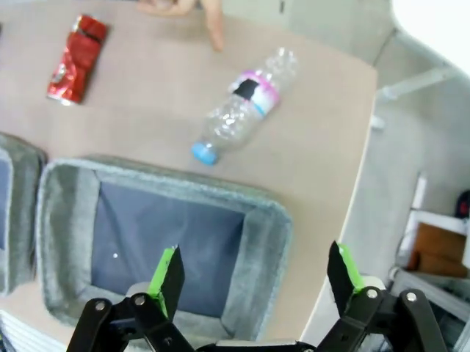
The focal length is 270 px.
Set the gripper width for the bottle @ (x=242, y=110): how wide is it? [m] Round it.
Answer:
0.05 metres
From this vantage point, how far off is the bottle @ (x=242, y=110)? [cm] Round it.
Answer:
30 centimetres
